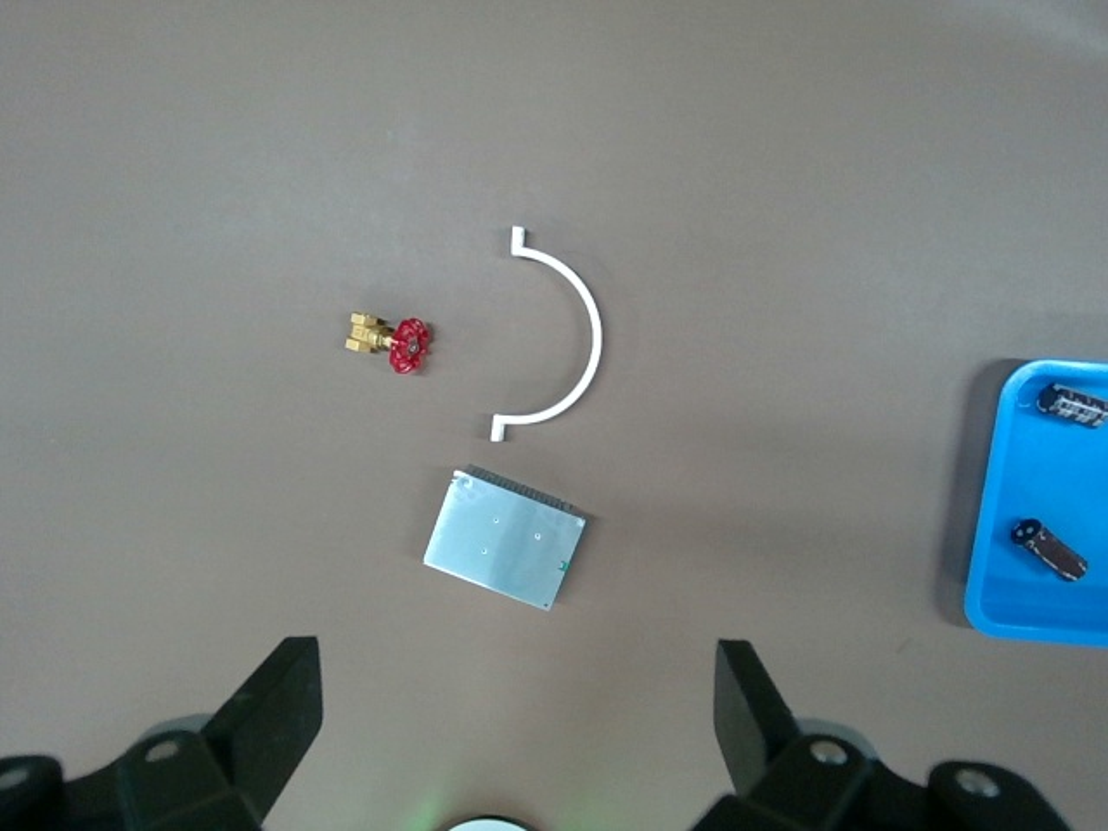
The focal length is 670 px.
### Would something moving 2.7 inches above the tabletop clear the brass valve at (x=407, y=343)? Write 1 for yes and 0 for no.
1

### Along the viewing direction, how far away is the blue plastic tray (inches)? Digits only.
24.6

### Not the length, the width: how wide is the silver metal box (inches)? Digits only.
5.1

